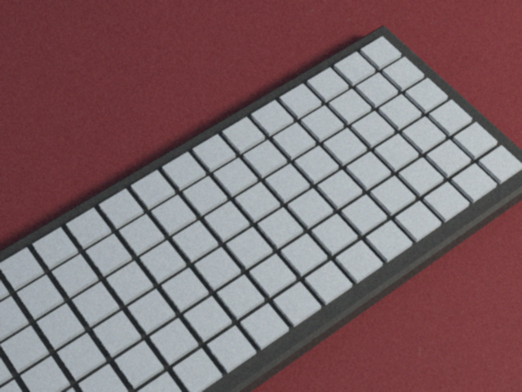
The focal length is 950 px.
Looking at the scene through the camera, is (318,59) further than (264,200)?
Yes

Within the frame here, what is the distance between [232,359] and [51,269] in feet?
0.332

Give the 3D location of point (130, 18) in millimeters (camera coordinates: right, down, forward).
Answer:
(-78, -106, 570)

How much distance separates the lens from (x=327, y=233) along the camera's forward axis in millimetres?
468

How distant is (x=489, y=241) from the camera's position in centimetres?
48.4

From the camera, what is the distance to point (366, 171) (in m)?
0.488

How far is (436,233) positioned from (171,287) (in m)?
0.133

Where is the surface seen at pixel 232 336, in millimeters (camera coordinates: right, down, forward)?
(-13, 65, 438)

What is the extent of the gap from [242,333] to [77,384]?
0.078 meters

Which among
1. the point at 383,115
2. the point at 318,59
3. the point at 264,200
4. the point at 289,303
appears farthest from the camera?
the point at 318,59

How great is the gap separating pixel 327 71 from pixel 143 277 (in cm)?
15.8

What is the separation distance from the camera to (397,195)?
1.574 feet

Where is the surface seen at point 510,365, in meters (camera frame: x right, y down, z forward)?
(0.117, 0.080, 0.448)

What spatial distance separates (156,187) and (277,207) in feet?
0.205

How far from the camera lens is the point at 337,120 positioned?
1.659 ft

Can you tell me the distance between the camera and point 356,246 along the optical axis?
1.522 ft

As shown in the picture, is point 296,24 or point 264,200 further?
point 296,24

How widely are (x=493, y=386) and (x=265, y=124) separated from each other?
176 millimetres

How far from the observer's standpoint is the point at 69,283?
454mm

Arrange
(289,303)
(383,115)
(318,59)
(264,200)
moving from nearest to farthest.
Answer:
(289,303), (264,200), (383,115), (318,59)

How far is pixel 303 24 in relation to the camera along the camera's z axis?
1.858 feet

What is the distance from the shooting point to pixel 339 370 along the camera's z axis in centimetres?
44.7
